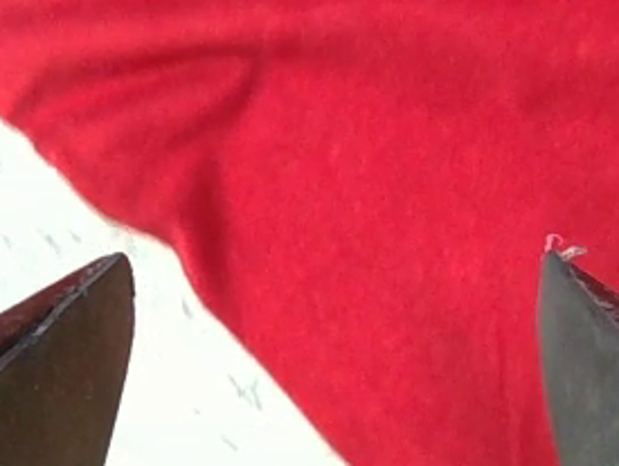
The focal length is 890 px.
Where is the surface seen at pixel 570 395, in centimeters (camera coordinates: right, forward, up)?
(3.6, 12.3, -2.2)

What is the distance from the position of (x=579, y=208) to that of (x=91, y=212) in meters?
0.165

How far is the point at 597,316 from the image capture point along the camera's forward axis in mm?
112

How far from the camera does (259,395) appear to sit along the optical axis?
292mm

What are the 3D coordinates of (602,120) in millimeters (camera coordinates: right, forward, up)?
(76, 225, 29)

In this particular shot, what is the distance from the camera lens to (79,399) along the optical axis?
12.6cm

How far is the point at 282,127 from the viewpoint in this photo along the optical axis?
266mm

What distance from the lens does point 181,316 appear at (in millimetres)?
300

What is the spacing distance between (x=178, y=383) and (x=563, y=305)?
0.201 m

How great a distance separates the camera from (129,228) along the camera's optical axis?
30.0cm

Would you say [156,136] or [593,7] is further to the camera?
[156,136]

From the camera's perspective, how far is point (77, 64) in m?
0.295

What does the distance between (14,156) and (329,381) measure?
5.46 inches

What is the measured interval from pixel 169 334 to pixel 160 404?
0.085ft

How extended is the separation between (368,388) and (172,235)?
0.261 feet

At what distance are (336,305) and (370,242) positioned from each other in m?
0.023

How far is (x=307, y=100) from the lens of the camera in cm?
26.0

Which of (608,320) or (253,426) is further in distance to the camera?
(253,426)

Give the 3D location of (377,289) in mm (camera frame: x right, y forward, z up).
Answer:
(20, 264, -16)

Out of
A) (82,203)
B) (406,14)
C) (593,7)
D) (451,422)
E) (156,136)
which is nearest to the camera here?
(593,7)

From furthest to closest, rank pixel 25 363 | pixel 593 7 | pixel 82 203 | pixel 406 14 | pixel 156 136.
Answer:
pixel 82 203 → pixel 156 136 → pixel 406 14 → pixel 593 7 → pixel 25 363

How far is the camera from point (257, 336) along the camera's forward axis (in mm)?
286

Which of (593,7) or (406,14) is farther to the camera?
(406,14)
